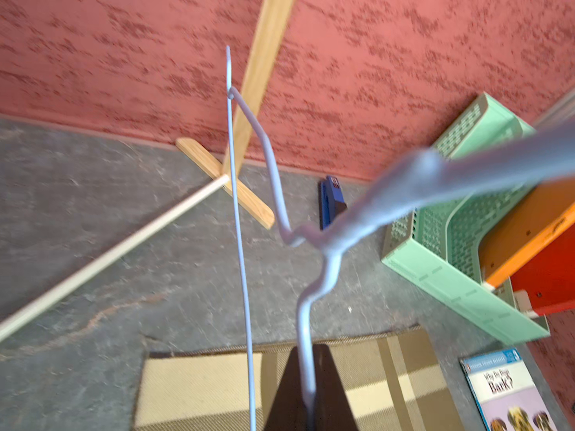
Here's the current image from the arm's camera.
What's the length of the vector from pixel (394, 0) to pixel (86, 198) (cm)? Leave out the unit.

51.2

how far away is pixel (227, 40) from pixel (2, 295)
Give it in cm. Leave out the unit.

39.3

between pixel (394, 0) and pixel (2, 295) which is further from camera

pixel (394, 0)

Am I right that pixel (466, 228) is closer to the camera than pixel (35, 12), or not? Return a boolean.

False

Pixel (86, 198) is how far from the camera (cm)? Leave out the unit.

39.6

